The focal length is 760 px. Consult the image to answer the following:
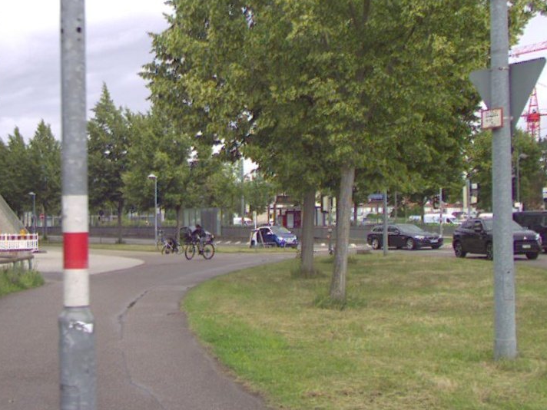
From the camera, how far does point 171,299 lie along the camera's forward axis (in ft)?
50.7

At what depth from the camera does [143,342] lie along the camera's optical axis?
9.66 meters

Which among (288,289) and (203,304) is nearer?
(203,304)

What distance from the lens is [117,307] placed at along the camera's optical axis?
1368 cm

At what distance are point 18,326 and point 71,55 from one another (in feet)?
28.1

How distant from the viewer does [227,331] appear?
10.6 metres

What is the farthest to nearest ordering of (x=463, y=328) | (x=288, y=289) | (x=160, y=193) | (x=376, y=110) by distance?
(x=160, y=193)
(x=288, y=289)
(x=376, y=110)
(x=463, y=328)

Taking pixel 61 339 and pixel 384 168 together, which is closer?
pixel 61 339

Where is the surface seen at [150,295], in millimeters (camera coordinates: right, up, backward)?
(-2603, -1859, -16233)

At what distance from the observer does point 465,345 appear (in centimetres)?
962

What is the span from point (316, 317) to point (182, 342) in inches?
119

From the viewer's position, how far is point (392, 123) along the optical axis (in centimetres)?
1380

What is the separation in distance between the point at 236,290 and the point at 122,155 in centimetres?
4788

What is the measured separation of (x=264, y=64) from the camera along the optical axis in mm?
16261

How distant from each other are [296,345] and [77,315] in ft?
14.4

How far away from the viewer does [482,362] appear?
8584mm

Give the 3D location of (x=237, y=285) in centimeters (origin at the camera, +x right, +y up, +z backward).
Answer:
(-90, -188, -1892)

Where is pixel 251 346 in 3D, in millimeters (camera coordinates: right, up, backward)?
(-293, -1685, -9590)

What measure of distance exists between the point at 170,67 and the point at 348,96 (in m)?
9.93

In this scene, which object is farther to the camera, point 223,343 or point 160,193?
point 160,193

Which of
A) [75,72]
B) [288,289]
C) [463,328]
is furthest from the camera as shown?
[288,289]

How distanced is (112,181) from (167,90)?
45167 millimetres

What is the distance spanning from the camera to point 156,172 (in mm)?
54229
